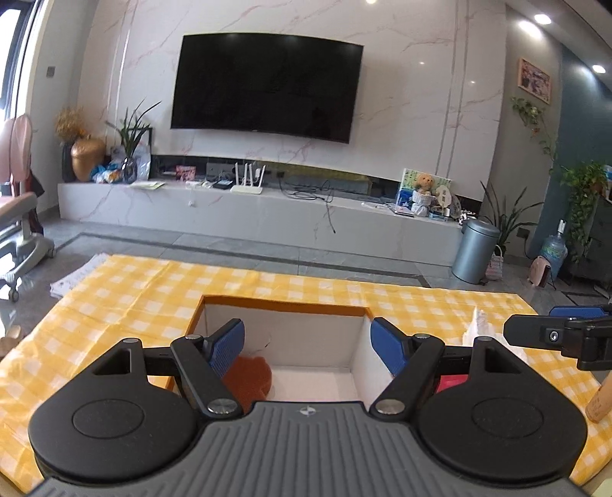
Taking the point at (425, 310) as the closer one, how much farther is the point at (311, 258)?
about 106 cm
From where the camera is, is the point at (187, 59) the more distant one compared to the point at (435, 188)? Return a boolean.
false
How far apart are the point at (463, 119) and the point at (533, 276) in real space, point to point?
about 128 cm
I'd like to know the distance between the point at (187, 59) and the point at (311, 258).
about 147 cm
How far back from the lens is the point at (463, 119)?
about 158 cm
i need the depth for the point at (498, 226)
about 173 cm
